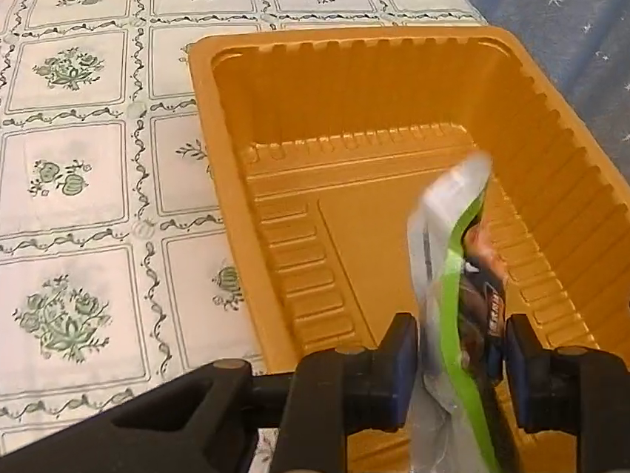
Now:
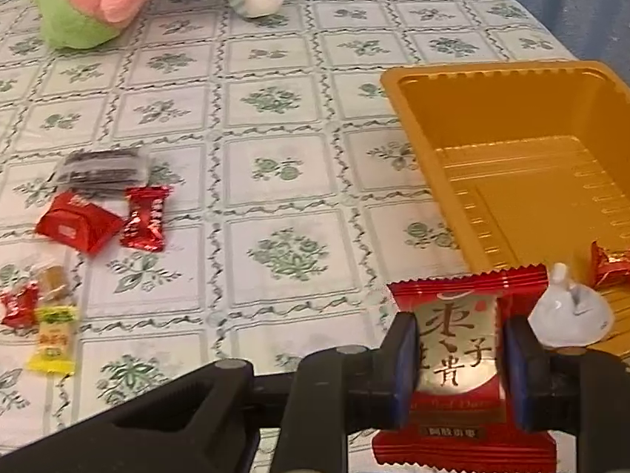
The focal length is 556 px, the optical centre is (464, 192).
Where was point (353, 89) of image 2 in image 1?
[174, 51]
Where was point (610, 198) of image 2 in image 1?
[501, 220]
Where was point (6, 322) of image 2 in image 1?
out of view
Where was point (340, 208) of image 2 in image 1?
[131, 243]
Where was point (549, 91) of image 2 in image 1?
[431, 66]
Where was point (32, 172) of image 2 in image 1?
out of view
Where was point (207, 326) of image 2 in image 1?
out of view
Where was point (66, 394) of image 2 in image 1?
out of view
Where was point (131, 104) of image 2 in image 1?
out of view
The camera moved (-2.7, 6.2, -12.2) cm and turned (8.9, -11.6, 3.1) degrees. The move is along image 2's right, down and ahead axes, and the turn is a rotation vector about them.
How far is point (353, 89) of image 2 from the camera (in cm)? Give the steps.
In image 1: (174, 51)
Lens distortion: too large to triangulate
Estimated depth: about 49.4 cm
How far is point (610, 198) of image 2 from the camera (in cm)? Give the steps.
In image 1: (501, 220)
Lens distortion: small
Corrected for the turn = (501, 220) rotated by (-8.9, 11.6, -3.1) degrees = (623, 305)
Parallax in y = 305 - 198 = 107 px
Pixels from centre = 305 - 192 = 113 px
Depth = (focal length * move down - pixels from centre * move ahead) / parallax = (556 * 6.2 - 113 * (-12.2)) / 107 = (3447.2 - (-1378.6)) / 107 = 4825.8 / 107 = 45.1 cm
